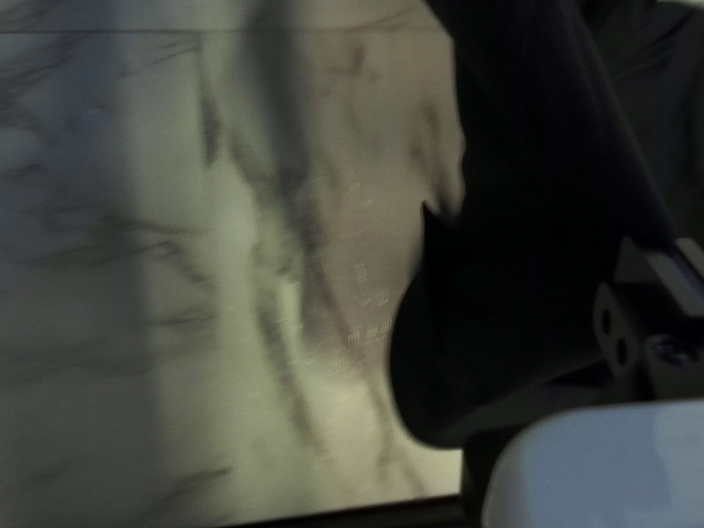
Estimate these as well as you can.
**Question:** How far back from the lens is point (x=345, y=378)? [cm] Digits only.
**Answer:** 38.1

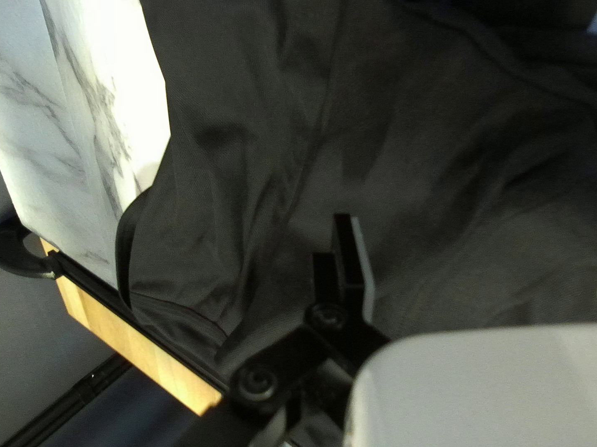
**Question:** How far back from the lens is point (x=44, y=36)? [cm] Digits only.
**Answer:** 29.5

